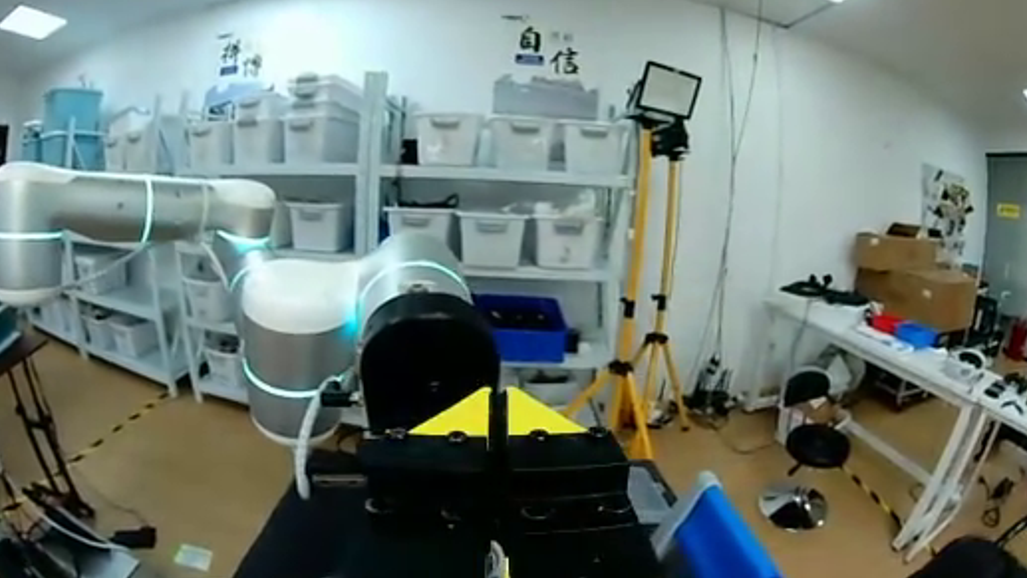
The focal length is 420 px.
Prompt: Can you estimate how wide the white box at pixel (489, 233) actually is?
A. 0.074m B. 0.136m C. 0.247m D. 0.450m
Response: C.

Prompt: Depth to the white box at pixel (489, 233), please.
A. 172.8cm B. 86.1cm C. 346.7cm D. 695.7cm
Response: A.

